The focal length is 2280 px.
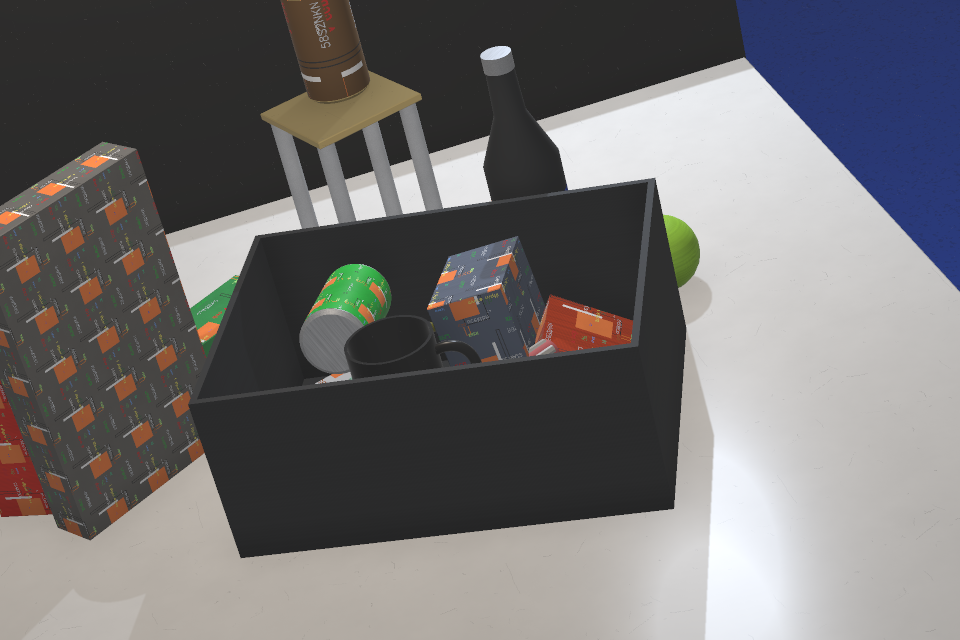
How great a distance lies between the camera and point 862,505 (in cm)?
193.4

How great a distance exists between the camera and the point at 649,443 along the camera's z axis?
1956 millimetres

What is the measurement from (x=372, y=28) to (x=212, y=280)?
14.19 inches

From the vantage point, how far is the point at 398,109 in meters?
2.28

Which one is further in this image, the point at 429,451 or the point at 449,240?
the point at 449,240

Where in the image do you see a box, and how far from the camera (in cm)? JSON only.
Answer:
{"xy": [96, 339], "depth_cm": 211.4}

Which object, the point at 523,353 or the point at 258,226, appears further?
the point at 258,226

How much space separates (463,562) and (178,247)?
0.80 metres

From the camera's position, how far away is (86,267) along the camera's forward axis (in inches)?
82.24

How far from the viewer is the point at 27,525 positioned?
2.20 metres

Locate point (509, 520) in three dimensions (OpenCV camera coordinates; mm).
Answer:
(26, 178, 2017)

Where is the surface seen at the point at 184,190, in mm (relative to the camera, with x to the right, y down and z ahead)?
(-351, -154, 2704)

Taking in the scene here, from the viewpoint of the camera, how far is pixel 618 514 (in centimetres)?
200.0

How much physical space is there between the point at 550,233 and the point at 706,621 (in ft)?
1.62

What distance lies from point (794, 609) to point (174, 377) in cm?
67.9

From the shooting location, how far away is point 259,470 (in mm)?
2019

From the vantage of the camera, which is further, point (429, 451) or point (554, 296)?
point (554, 296)

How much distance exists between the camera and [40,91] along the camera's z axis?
2.61 metres
